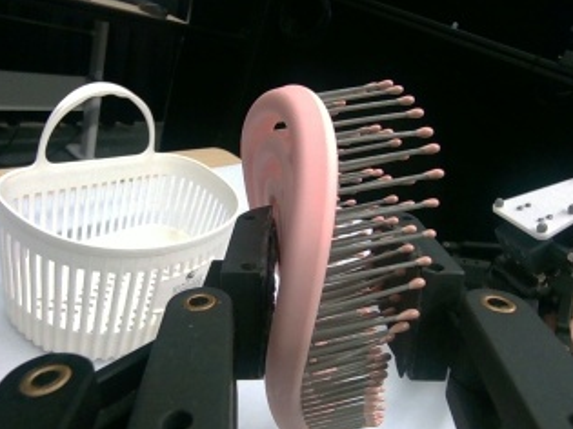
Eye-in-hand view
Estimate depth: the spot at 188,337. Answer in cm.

6.2

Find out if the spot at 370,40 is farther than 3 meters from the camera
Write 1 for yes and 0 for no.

0

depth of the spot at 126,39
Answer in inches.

79.1

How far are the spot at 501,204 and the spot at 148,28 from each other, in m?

1.223

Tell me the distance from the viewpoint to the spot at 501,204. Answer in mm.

312

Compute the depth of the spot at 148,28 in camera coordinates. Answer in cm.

121.6

